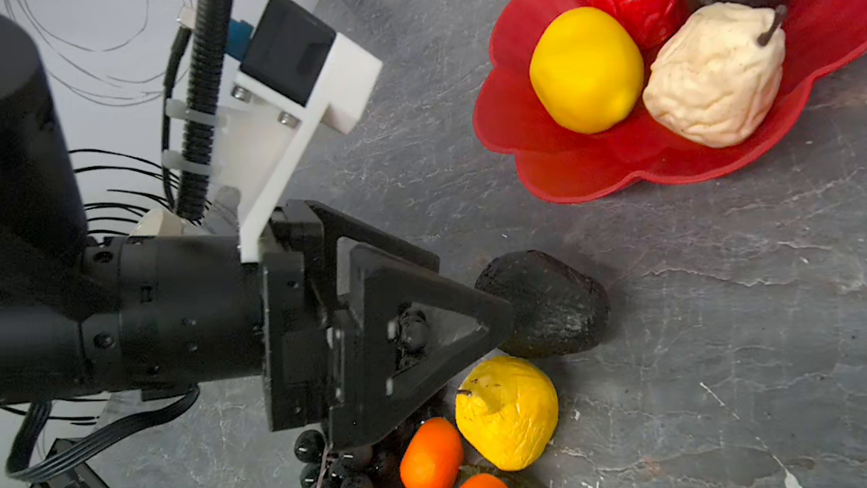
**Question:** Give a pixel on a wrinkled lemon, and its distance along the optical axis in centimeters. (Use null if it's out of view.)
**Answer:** (506, 413), 26.1 cm

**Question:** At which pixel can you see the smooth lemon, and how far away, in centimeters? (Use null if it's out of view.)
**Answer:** (586, 70), 31.8 cm

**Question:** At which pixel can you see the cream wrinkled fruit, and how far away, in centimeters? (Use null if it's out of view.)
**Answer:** (716, 75), 24.5 cm

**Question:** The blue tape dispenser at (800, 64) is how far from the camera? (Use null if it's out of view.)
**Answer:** null

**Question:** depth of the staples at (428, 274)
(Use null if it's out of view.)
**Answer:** null

